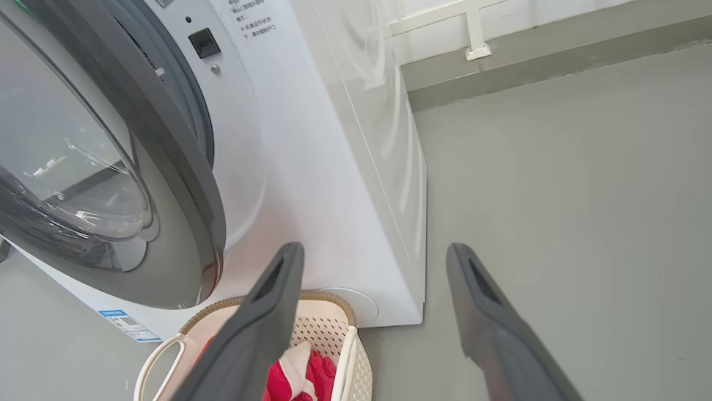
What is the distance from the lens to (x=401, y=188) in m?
0.56

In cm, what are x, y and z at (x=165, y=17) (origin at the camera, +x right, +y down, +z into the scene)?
(-16.9, -16.2, 33.3)

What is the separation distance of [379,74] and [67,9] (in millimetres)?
400

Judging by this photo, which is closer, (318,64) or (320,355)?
(318,64)

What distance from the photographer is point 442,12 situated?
113.9cm

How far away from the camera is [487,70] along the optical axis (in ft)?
3.54

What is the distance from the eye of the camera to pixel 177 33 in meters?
0.34

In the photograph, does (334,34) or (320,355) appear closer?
(334,34)

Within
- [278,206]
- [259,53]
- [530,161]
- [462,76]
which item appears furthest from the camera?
[462,76]

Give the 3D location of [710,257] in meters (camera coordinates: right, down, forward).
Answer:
(0.495, 0.079, 0.480)

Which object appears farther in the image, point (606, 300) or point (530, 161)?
point (530, 161)

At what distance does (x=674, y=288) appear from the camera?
466 mm

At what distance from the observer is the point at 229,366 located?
0.07 m

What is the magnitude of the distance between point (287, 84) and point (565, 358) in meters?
0.46

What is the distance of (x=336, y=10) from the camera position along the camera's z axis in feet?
1.30

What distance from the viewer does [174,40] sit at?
34.5 cm

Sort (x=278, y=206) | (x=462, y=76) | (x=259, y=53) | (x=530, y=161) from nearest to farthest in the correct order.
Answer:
1. (x=259, y=53)
2. (x=278, y=206)
3. (x=530, y=161)
4. (x=462, y=76)

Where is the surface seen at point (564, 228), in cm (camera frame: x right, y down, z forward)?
(35.9, 4.8, 61.6)

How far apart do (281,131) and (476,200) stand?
20.35 inches

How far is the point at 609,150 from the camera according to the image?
28.71 inches

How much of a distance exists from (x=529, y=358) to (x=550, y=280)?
21.89 inches

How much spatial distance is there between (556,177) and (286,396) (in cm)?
63.8

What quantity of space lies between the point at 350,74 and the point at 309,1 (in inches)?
3.59
